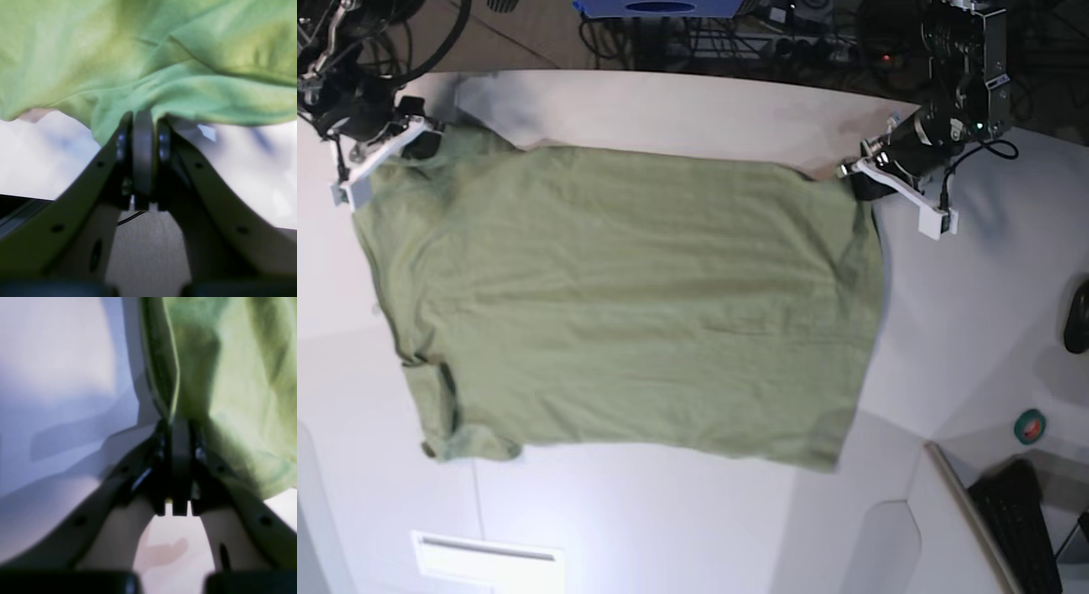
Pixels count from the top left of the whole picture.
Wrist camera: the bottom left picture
If I drew a straight line from point 21,352 to point 198,384, how long would it be? Measure in centimeters.
Answer: Approximately 8.1 cm.
What's the straight distance from point 170,449 over to point 267,343? Measure in centimeters.
Answer: Approximately 9.4 cm.
What's the camera's distance to point 29,487? Measure in centimeters.
Answer: Approximately 11.6 cm.
From this vantage point, how far off is point 198,384? Measure in centimeters.
Answer: Approximately 11.4 cm.
Is point 170,449 or is point 267,343 the farther one from the camera?
Answer: Point 267,343.
Distance of point 249,502 from the lens? Measure in centimeters.
Answer: Approximately 6.5 cm.
How far is point 21,352 from me, looking through this camera? Measure in centimeters.
Answer: Approximately 10.5 cm.
Estimate how far point 249,502 lies from point 29,487 in the physical scene. Measure in centimeters.
Answer: Approximately 10.2 cm.
